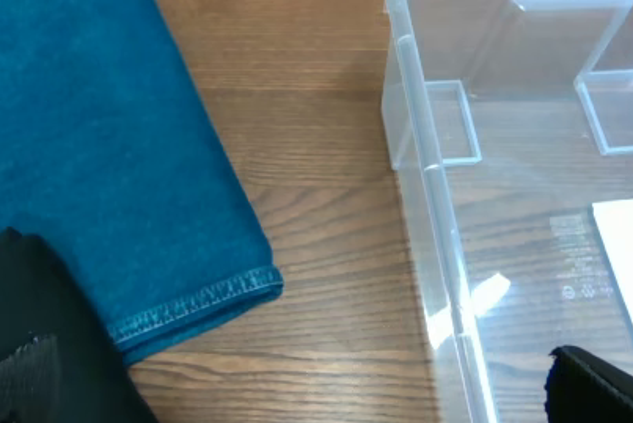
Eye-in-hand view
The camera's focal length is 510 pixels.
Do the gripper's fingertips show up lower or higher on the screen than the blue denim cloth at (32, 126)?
Lower
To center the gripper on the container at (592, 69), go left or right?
Right
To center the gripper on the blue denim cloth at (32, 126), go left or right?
Left
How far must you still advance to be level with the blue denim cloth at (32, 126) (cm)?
Approx. 26.0 centimetres
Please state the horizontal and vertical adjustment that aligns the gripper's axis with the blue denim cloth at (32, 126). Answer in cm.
18.5 centimetres to the left, 4.6 centimetres down
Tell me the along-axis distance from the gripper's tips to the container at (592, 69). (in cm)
Approx. 34.6 centimetres
